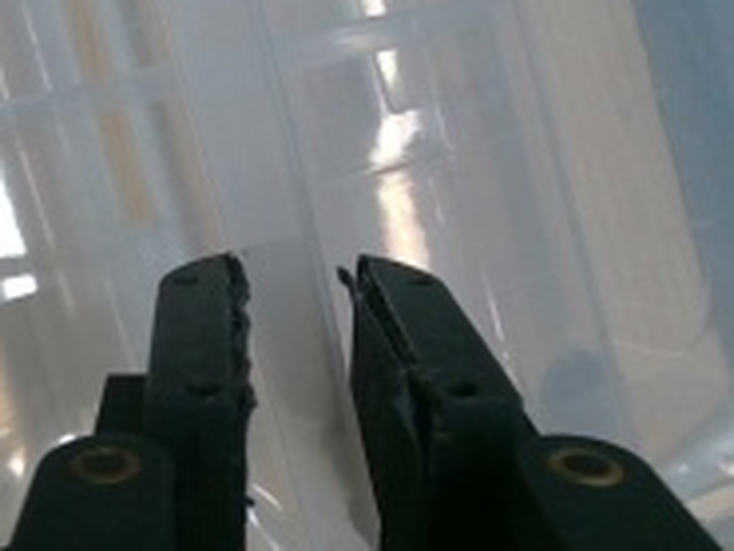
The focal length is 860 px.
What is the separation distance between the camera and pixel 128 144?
0.880 ft

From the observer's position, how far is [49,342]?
0.825ft

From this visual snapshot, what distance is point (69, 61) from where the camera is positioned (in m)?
0.260

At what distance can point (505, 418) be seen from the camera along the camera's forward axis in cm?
8.1

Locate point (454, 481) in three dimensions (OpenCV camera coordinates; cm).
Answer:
(0.7, 1.9, 8.0)

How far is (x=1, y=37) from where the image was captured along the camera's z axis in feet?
0.822

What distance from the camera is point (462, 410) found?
0.261 feet

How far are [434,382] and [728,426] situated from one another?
309 mm

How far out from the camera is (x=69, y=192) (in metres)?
0.258

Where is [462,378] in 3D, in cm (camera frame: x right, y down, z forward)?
(0.9, 1.0, 8.4)

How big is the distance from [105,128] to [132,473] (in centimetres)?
21.6

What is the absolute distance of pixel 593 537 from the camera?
67mm

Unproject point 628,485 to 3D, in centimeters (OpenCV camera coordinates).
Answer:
(2.1, 1.7, 7.5)

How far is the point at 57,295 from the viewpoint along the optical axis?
0.835ft
